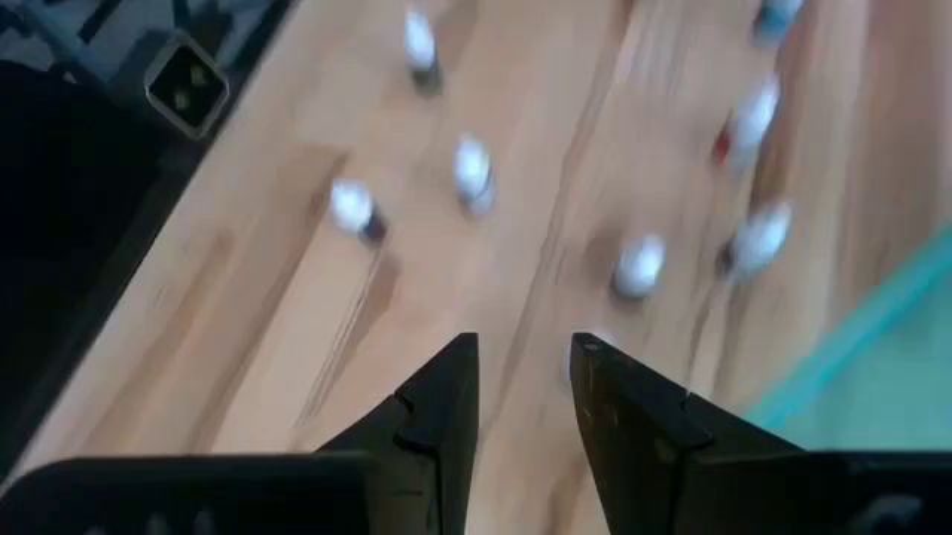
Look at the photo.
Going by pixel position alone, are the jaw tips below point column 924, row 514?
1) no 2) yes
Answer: 1
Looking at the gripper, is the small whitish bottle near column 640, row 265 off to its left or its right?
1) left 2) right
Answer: 2
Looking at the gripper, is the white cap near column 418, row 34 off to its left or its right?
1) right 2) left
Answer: 2
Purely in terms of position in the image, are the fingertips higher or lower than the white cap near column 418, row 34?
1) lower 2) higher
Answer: 1
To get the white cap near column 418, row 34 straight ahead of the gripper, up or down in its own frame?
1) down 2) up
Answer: 2
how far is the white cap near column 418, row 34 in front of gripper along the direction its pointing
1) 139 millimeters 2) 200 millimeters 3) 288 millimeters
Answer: 2
